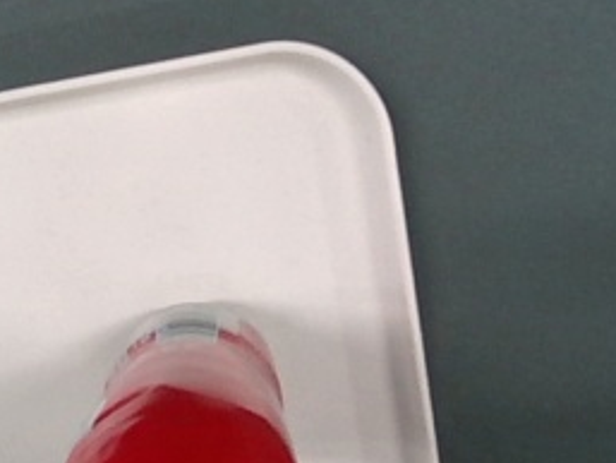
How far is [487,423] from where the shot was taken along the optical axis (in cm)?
32.1

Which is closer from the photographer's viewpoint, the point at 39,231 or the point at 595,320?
the point at 39,231

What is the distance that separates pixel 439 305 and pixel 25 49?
15.8 centimetres

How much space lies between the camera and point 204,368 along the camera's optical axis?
0.217 m

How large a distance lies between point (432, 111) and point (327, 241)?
5.3cm

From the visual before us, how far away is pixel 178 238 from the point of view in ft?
0.981

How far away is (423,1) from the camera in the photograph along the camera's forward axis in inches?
11.72

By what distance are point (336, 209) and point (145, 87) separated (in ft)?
0.238

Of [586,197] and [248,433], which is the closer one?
[248,433]

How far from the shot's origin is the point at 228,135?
296 millimetres

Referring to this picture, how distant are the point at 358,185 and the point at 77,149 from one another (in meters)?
0.091

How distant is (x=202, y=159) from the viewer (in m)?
0.296

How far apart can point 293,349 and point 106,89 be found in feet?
0.341

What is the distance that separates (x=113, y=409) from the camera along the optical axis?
197 millimetres

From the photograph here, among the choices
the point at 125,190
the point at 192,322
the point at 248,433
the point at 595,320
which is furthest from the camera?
the point at 595,320

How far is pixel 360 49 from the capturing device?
0.978 ft

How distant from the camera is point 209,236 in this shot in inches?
11.80

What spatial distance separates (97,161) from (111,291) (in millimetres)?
43

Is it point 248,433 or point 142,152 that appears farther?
point 142,152

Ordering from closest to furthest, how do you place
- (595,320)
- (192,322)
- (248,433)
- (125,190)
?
(248,433)
(192,322)
(125,190)
(595,320)

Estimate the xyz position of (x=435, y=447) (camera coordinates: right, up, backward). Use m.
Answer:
(0.043, -0.074, -0.317)

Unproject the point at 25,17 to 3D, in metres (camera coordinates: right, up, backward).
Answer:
(-0.089, 0.067, -0.286)

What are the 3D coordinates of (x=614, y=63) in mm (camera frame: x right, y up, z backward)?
(96, 53, -307)
